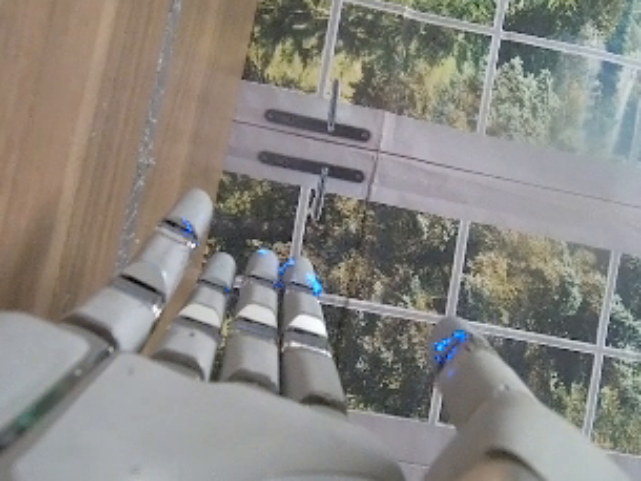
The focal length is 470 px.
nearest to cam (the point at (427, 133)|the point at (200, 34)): point at (200, 34)
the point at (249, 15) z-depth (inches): 20
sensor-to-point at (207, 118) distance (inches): 16
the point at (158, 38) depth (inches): 11
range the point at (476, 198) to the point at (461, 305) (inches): 5
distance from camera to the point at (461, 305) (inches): 22
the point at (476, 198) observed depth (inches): 22
